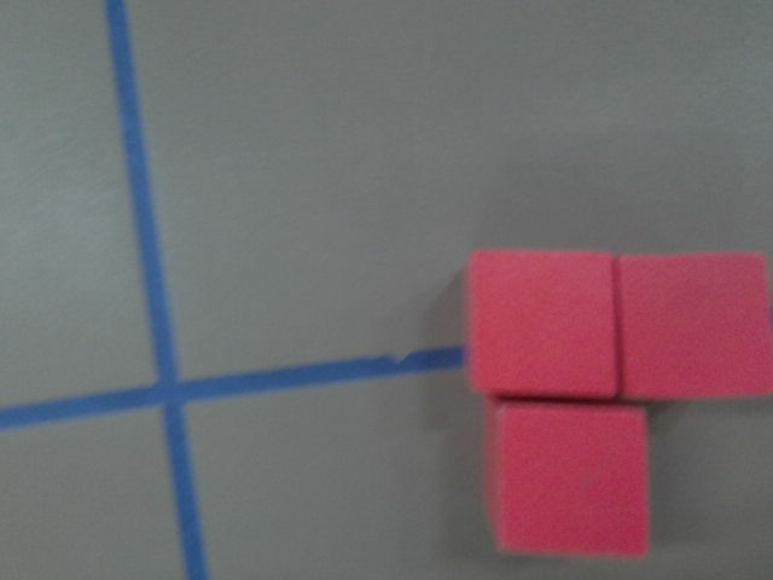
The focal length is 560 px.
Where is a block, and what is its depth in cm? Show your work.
Location: (693, 308)
Endpoints: (693, 254), (698, 398)
Span in the image = √((698 - 693)² + (398 - 254)²) = 144 px
Physical span ≈ 5.7 cm
Depth = focal length × physical span / span in the image = 560 × 5.7 / 144 = 22.2 cm
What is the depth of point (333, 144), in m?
0.260
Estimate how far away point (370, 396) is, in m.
0.257
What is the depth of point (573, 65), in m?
0.255
